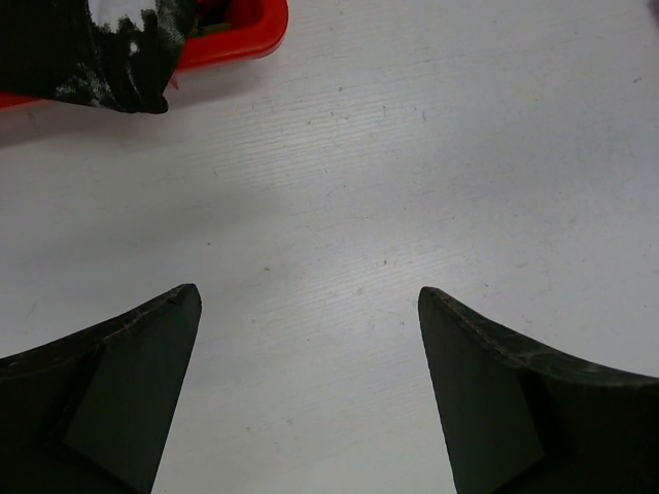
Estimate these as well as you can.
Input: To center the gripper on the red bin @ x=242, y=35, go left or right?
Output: left
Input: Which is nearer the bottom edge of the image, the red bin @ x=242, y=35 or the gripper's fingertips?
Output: the gripper's fingertips
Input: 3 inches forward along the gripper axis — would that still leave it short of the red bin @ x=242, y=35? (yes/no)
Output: yes
